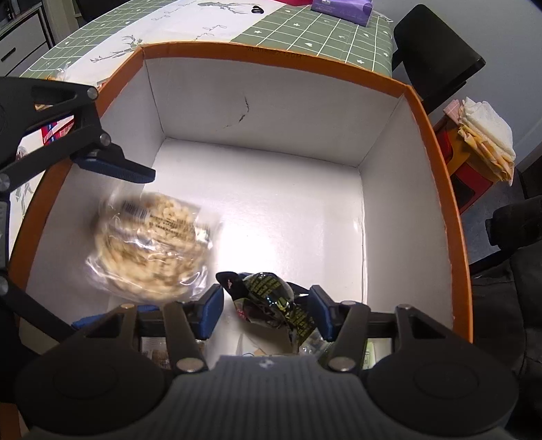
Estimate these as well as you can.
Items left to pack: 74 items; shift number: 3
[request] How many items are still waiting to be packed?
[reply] There are 74 items left to pack.
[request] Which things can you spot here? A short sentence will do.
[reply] I can see an open box with a brown rim, a clear bag of pale round food, a dark shiny packet, black gripper parts, a green grid-patterned surface and a black chair.
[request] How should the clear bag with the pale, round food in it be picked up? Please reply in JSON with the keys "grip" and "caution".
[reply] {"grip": "hold it gently by the loose edge of the plastic", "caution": "avoid squeezing, as the contents could get crushed"}
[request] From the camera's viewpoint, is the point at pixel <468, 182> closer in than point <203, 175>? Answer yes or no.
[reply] No
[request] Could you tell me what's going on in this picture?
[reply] A black gripper is positioned over an open white-lined box holding a few packaged items, with a patterned table and dark chairs around it.
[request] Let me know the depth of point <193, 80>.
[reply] ~7.1 inches
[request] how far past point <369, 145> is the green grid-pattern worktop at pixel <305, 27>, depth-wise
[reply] ~8.2 inches
